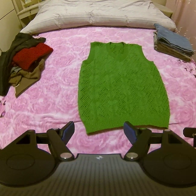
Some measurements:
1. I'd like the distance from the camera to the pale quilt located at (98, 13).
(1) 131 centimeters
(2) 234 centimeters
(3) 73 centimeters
3
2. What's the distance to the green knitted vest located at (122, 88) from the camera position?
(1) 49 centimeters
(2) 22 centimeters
1
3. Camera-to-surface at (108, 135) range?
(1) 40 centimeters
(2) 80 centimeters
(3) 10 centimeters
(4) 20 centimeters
1
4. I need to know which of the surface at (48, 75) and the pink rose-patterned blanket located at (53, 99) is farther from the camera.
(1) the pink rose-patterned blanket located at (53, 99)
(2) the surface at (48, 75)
2
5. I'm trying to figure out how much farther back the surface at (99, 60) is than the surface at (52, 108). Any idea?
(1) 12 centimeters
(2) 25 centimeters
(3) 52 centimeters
1
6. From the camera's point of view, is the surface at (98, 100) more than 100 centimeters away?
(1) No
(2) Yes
1
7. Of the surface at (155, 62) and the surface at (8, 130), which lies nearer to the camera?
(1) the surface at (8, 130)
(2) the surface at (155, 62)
1
